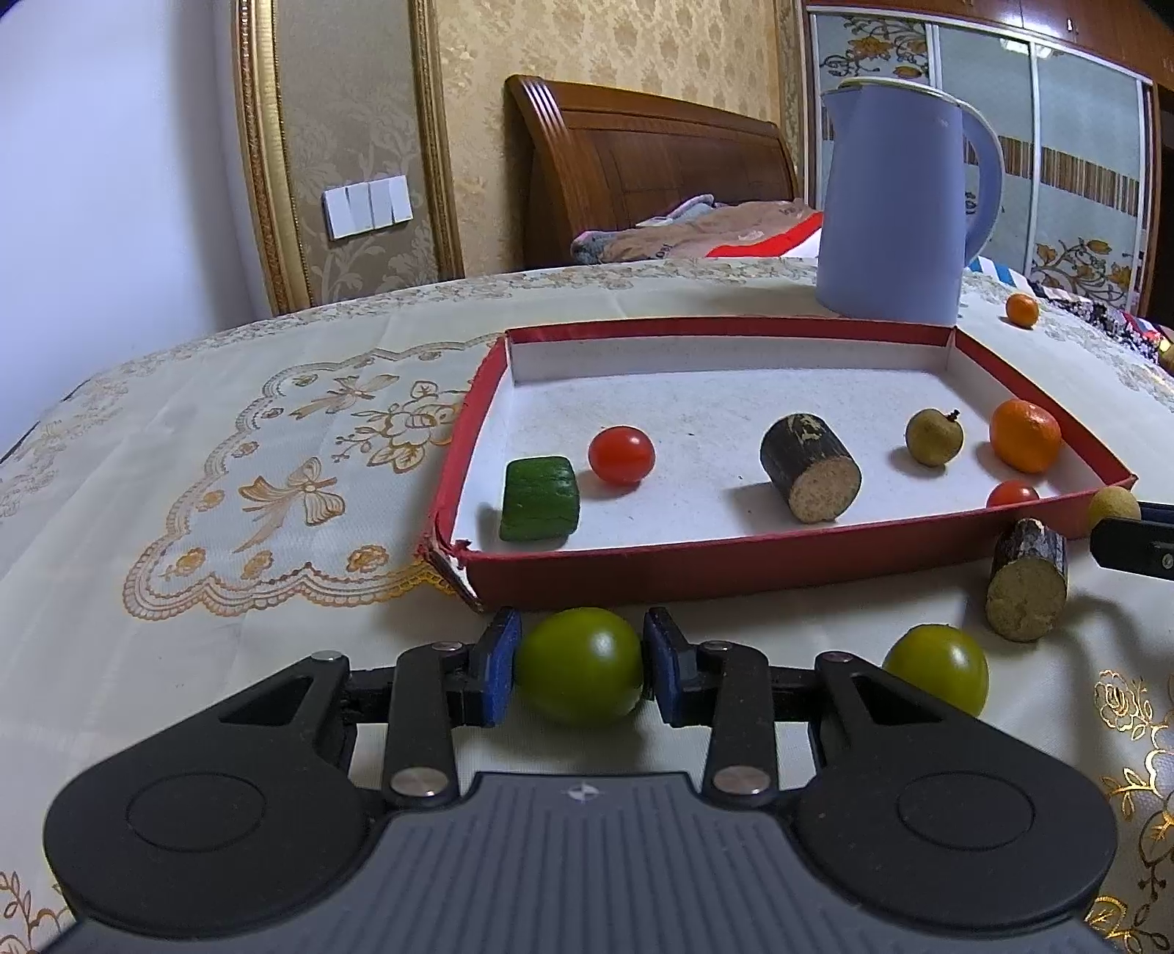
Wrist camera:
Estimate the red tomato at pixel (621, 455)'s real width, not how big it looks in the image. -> 2.8 centimetres.
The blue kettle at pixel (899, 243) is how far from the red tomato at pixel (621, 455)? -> 36.3 centimetres.
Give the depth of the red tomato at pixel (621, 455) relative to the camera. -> 22.8 centimetres.
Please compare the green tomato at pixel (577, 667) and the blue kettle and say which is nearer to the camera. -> The green tomato.
